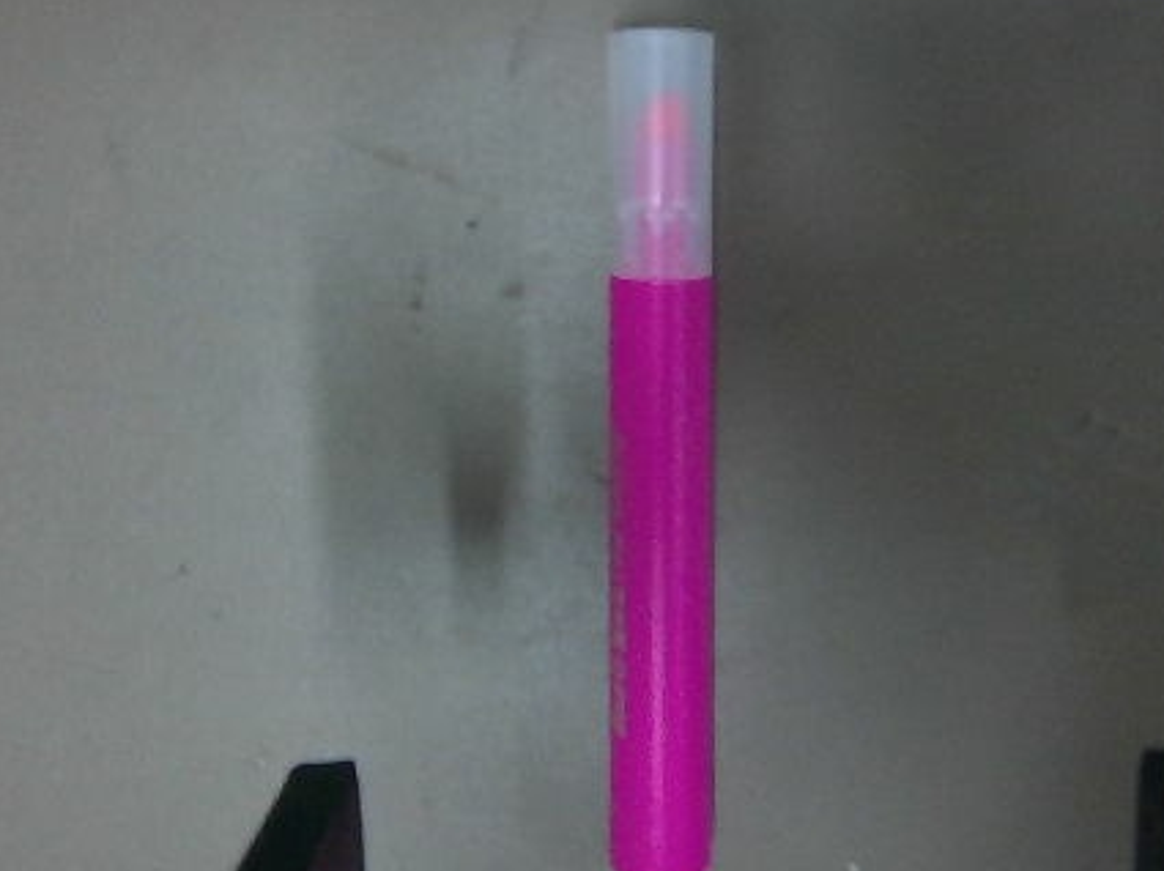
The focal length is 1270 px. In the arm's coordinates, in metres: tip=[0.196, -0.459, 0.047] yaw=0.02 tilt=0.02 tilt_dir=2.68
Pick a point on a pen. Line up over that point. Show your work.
Pen: at (664, 543)
Where the gripper would land: (729, 670)
Error right in the picture: about -0.009 m
Error up in the picture: about 0.025 m
Picture right, in the arm's axes = (cos(yaw), sin(yaw)) = (cos(0.02), sin(0.02)) = (1.000, 0.020)
Picture up, in the arm's axes = (-sin(yaw), cos(yaw)) = (-0.020, 1.000)
Move = error right * picture right + error up * picture up = -0.009 * (1.000, 0.020) + 0.025 * (-0.020, 1.000) = (-0.009, 0.025) m
Target = tip + move = (0.196, -0.459) + (-0.009, 0.025) = (0.187, -0.434) m
Distance to move = sqrt((-0.009)^2 + 0.025^2) = 0.027 m
Lined up already (within 0.02 m)? 0.027 >= 0.02, so no
